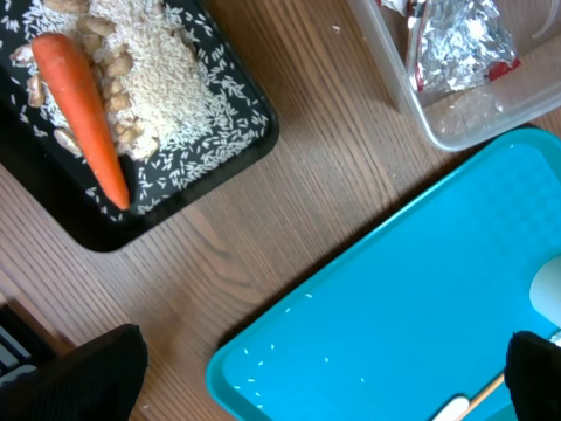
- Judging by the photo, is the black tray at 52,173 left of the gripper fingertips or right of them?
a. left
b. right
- a
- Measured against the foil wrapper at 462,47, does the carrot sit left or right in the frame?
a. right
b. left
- b
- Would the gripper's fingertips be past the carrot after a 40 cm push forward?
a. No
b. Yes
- b
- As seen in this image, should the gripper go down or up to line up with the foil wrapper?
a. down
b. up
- b
